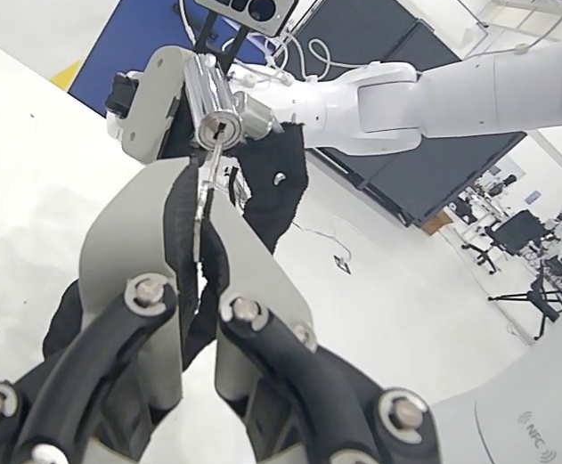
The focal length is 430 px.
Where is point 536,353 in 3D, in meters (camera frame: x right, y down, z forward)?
(0.207, 0.098, 0.391)

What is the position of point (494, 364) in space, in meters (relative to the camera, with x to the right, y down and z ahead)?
(1.584, 0.987, 3.566)

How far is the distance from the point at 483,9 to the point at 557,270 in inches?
147.51

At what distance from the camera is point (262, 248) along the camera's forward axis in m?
0.113

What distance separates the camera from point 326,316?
2.255 m

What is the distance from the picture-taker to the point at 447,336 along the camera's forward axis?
3.330m

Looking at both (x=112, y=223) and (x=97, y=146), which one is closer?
(x=112, y=223)

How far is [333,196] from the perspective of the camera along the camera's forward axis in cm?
407.2

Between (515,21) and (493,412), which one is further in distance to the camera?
(515,21)

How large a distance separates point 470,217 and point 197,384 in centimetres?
641.7

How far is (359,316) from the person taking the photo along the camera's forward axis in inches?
99.67

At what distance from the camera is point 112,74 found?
1.100 m

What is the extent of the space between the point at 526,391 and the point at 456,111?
303 millimetres

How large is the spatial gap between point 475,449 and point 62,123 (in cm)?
61.7

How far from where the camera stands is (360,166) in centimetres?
475.8

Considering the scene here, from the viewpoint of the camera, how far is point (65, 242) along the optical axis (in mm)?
421

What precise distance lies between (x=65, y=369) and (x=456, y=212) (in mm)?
6796

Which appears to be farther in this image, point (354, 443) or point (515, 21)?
point (515, 21)

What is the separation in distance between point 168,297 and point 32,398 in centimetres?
3.2

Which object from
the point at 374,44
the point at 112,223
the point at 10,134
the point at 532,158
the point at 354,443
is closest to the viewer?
the point at 354,443

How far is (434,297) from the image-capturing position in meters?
3.833

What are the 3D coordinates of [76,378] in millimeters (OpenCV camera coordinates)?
(-35, 26, 71)

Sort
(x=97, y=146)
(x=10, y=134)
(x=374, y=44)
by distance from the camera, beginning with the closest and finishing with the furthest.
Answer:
(x=10, y=134), (x=97, y=146), (x=374, y=44)
